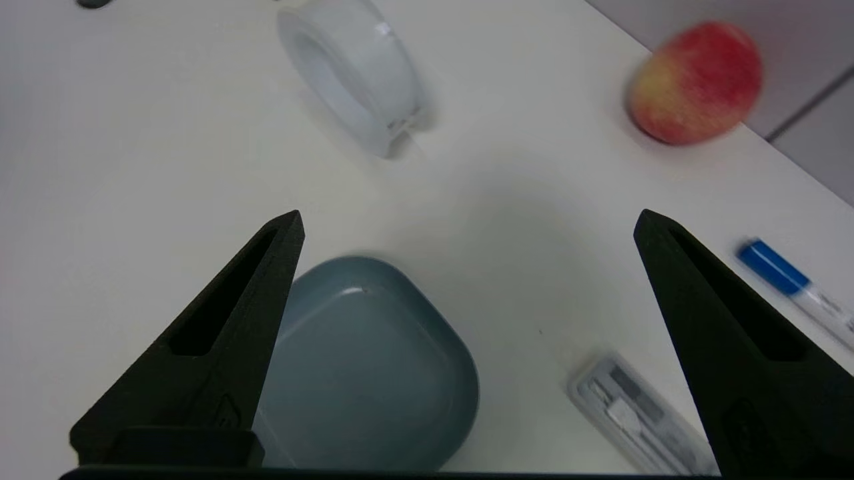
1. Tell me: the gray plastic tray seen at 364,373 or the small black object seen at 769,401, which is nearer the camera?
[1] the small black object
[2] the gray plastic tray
1
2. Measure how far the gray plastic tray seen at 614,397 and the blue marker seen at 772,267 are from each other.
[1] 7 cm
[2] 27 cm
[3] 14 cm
3
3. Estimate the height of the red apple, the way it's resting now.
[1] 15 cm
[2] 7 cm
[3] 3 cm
2
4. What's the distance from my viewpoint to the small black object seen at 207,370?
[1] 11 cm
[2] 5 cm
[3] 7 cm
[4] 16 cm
3
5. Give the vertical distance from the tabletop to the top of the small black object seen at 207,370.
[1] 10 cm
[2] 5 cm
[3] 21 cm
3
